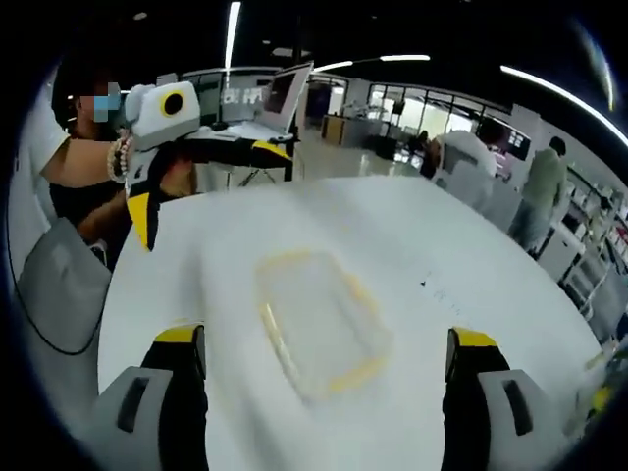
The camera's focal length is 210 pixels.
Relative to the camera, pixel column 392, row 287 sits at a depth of 34 centimeters.
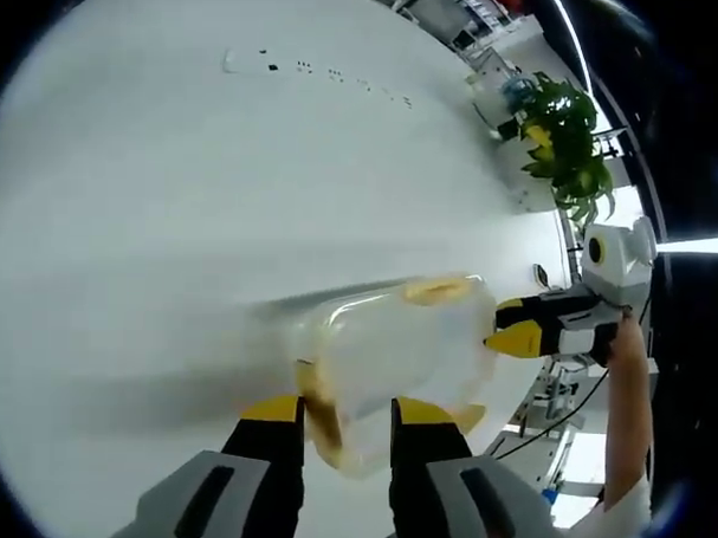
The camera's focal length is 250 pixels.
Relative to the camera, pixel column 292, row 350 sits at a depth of 17 centimeters.
